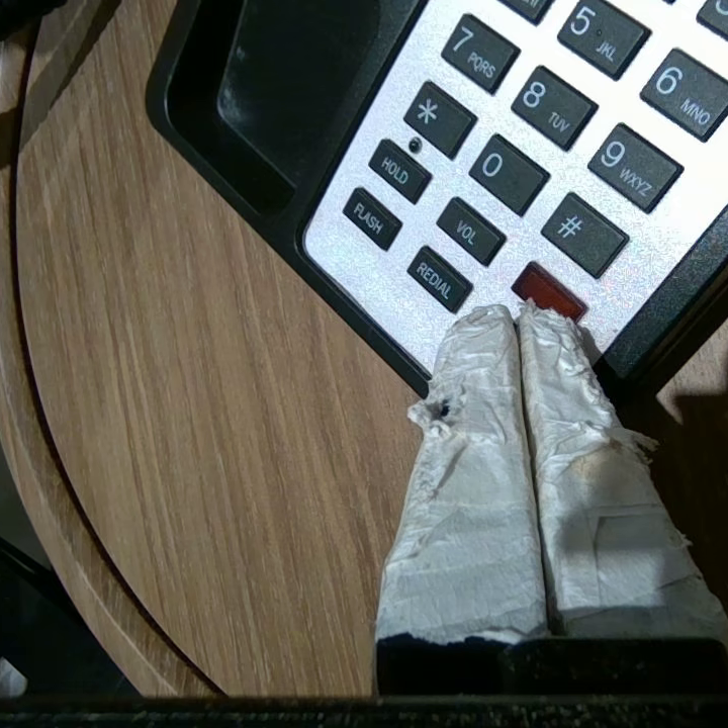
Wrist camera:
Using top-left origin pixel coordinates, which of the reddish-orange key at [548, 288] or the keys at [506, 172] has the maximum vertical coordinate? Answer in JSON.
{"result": "the reddish-orange key"}
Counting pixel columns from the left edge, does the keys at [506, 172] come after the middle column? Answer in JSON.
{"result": "yes"}
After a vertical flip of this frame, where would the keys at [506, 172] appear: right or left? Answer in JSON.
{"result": "right"}
